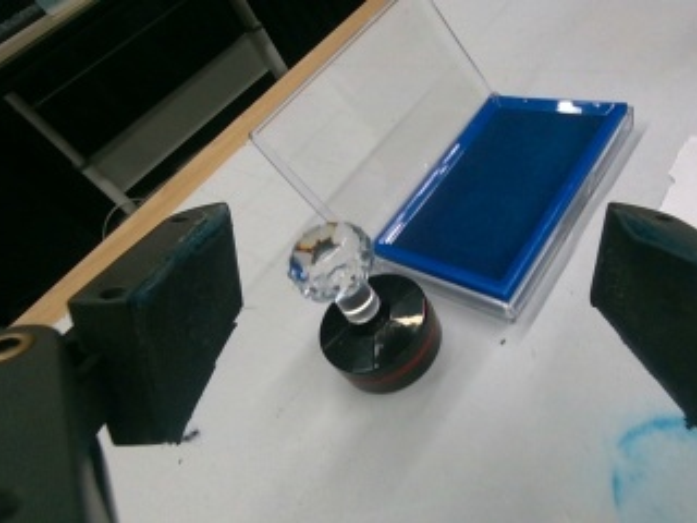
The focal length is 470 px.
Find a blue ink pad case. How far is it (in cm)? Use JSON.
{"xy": [460, 168], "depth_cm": 26.5}
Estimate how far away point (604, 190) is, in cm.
23.6
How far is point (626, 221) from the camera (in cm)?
9.3
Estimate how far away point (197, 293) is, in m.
0.085
